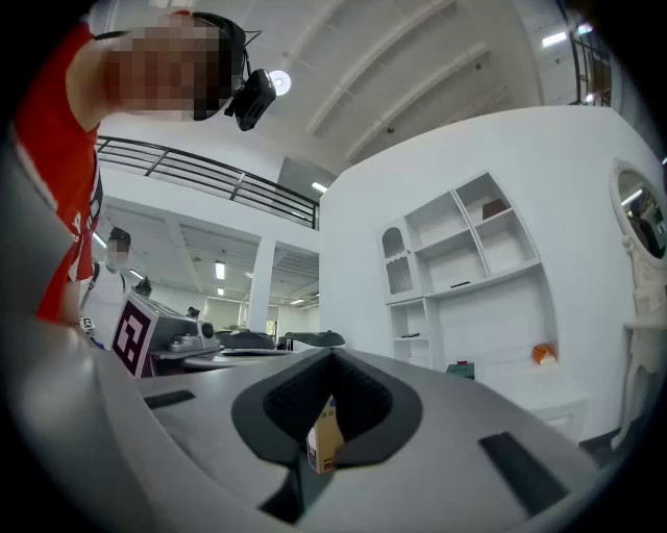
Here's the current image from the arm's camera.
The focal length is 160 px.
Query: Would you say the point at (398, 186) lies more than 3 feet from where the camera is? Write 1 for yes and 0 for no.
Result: 1
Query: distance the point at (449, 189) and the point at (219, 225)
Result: 8 feet
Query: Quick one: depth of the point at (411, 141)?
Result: 5 feet
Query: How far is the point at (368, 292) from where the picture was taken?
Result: 5 feet
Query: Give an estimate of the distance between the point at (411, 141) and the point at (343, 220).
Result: 4 feet
